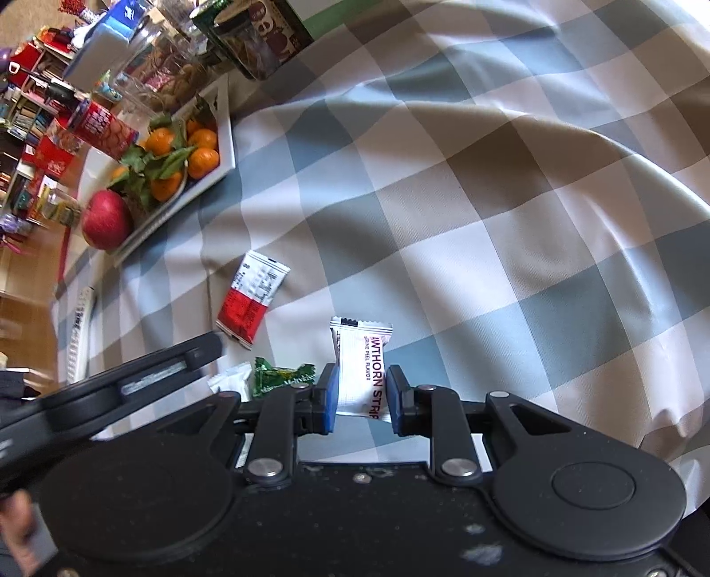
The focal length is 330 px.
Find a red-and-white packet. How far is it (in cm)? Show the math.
Location: (251, 298)
Opposite edges: (230, 336), (269, 257)
Size in the image = sqrt((269 - 230)^2 + (336 - 257)^2) = 88 px
True size ≈ 7.7 cm
Depth = focal length * true size / size in the image = 330 * 7.7 / 88 = 28.9 cm
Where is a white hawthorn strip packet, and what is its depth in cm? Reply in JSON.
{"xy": [362, 360], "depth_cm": 13.9}
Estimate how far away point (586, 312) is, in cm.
18.1
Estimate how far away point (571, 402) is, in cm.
17.3
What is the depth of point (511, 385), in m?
0.19
